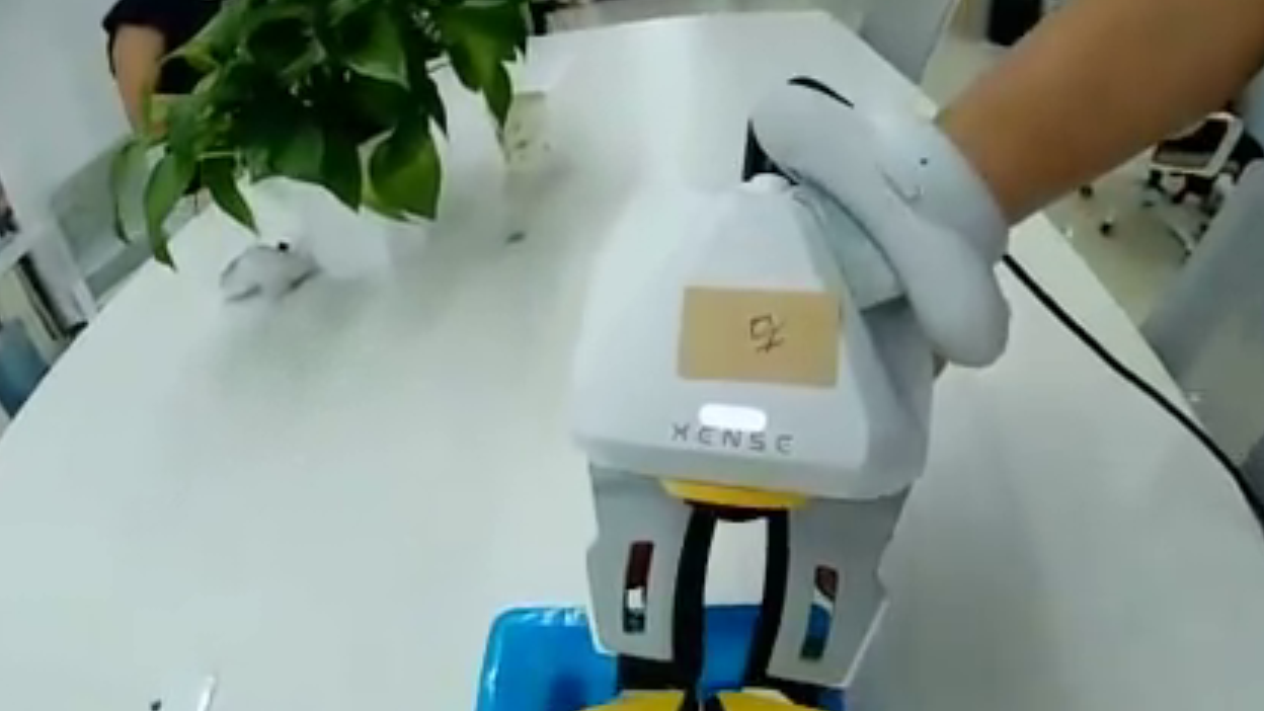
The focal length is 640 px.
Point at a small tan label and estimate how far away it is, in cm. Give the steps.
Position in the image: (739, 332)
Opposite edges: (683, 332), (837, 341)
Size in the image = sqrt((837 - 683)**2 + (341 - 332)**2) = 154 px
Actual size ~ 2.5 cm
Distance from the camera = focal length * actual size / size in the image = 640 * 2.5 / 154 = 10.4 cm
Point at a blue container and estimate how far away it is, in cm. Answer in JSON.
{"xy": [545, 673], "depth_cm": 23.0}
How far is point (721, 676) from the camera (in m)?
0.231
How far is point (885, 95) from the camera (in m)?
0.785
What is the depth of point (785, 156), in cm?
10.7
